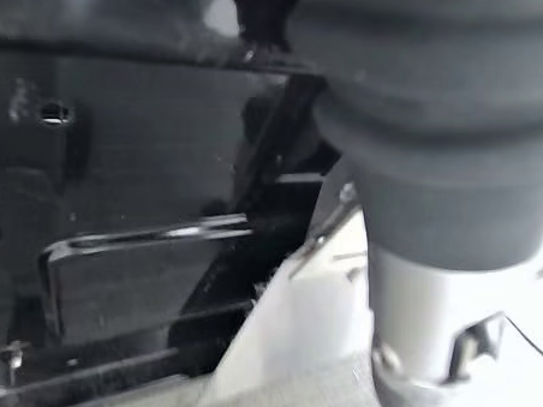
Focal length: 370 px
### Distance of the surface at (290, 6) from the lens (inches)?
About 2.5 in from the camera.

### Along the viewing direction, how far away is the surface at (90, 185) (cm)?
12.0 cm or so.

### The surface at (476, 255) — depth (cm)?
I'd estimate 5.3 cm.

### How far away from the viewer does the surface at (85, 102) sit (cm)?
Estimated at 7.0 cm.

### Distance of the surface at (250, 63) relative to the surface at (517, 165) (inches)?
Close to 2.2 in.

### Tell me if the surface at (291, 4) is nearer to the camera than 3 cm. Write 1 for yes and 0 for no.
0

